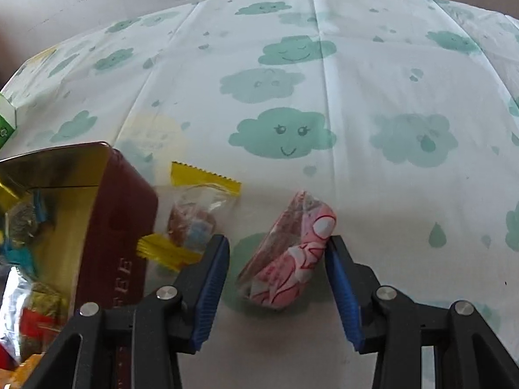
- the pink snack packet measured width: 2.4 centimeters
